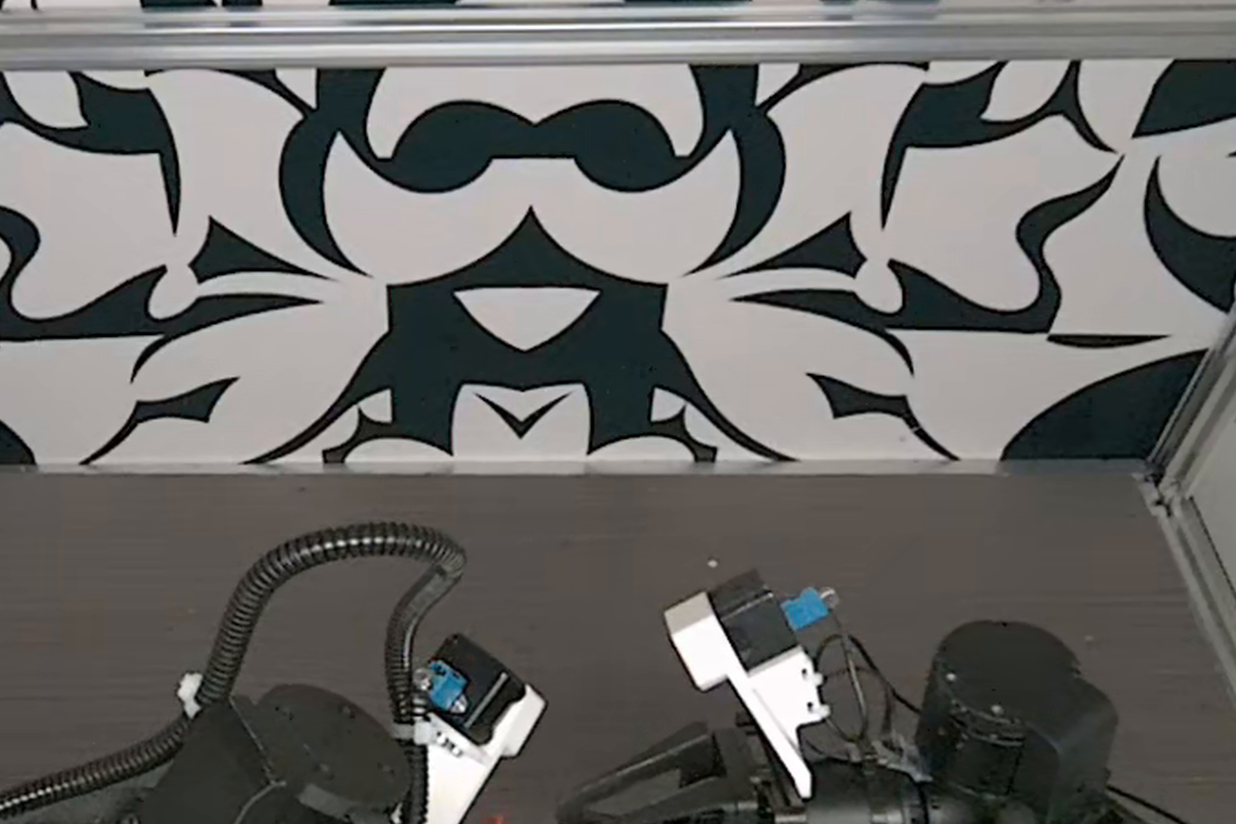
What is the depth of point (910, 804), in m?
0.587
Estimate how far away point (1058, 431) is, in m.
1.239
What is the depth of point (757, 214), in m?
1.082
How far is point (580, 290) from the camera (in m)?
1.137
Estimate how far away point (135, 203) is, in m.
1.075
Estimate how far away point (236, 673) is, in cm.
43.2
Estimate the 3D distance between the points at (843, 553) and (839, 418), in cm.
13.5
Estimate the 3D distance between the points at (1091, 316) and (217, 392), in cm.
74.7
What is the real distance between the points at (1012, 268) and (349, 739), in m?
0.887
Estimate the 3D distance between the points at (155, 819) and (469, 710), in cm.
12.9
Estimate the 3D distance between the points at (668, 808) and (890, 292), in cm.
71.4
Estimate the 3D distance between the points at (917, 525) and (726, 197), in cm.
36.4
